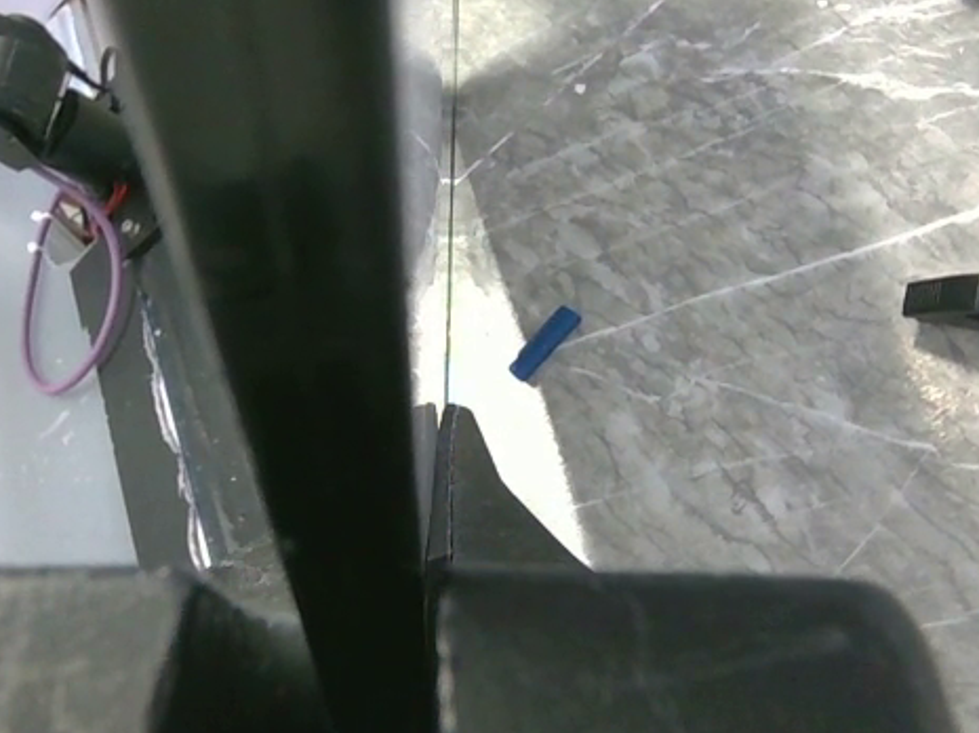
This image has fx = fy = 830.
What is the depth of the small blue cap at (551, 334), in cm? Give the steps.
Physical size ≈ 4.1 cm
Endpoints: (513, 375), (573, 312)
Size in the image = √((573 − 513)² + (375 − 312)²) = 87 px
Distance from the camera = focal length × physical size / size in the image = 830 × 4.1 / 87 = 39.1 cm
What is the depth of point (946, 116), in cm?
33.0
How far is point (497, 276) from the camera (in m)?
0.426
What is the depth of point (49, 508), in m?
0.566
